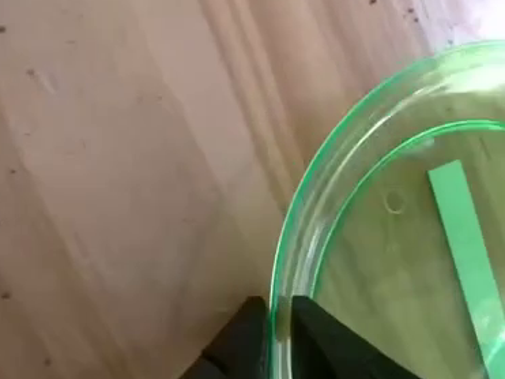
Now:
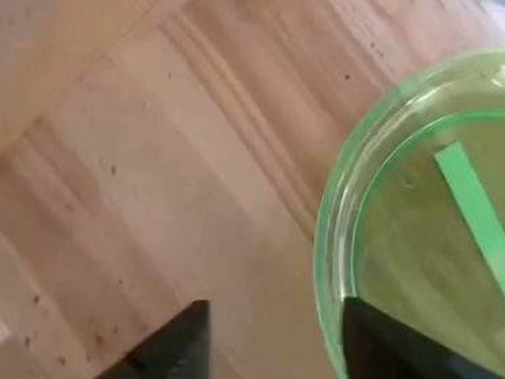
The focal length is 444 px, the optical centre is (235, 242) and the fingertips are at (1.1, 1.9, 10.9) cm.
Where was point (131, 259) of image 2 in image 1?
[4, 180]
